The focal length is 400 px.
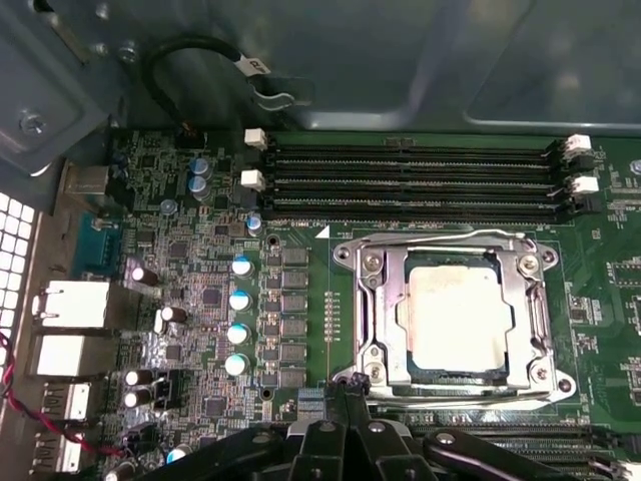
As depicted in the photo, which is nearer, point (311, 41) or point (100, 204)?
point (311, 41)

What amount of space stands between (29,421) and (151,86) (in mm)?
133

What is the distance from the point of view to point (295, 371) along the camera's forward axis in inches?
6.48

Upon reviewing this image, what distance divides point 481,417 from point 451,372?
23 millimetres

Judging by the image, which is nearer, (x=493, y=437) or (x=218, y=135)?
(x=493, y=437)

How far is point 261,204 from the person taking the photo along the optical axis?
175 millimetres

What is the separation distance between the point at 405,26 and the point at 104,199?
13.9 cm

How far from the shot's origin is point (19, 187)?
139mm

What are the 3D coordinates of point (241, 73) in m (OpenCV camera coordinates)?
(-0.032, -0.070, 0.162)

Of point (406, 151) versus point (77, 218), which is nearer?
point (77, 218)

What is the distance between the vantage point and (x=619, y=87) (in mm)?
167

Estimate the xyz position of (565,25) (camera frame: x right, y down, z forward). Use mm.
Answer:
(85, -76, 136)

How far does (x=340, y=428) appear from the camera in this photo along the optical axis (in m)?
0.11

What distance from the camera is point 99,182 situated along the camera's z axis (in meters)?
0.16

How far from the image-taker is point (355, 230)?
0.19m

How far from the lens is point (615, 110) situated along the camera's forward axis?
18.2cm

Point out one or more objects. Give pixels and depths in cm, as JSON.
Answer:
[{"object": "metal-framed socket", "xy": [450, 312], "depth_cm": 16.9}, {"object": "green motherboard", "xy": [200, 301], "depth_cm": 17.7}]

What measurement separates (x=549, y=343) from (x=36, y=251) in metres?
0.21
